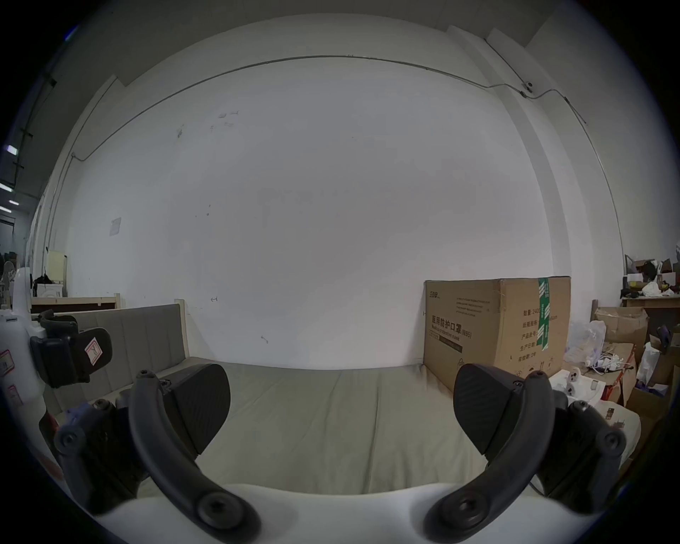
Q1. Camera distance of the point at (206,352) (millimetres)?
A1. 1041 mm

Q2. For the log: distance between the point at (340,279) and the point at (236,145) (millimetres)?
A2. 1193 mm

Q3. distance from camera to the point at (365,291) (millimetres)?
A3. 1085 mm

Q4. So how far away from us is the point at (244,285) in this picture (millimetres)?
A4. 1074 mm

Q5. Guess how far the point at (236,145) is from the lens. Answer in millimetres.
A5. 1123 mm

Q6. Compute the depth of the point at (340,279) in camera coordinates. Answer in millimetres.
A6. 1086 mm

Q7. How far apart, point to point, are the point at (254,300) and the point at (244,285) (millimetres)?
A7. 108 mm

